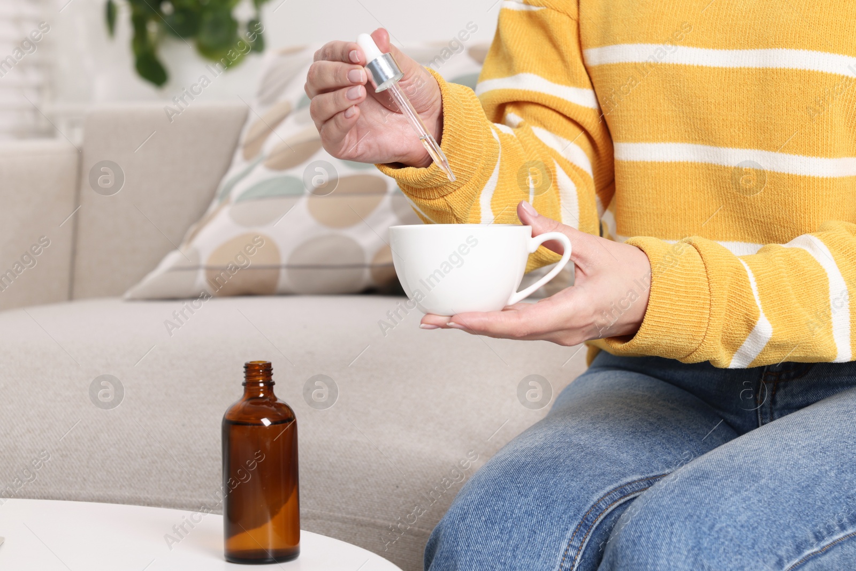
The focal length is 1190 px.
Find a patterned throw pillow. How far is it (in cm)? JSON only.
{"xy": [295, 200], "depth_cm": 150.2}
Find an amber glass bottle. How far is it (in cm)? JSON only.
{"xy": [260, 474], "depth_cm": 76.5}
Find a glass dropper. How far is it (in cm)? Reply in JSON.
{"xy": [389, 85], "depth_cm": 78.6}
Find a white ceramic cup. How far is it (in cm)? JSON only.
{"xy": [466, 264], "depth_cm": 74.2}
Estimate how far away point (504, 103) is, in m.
1.021
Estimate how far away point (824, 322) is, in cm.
79.1
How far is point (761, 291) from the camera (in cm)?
78.1
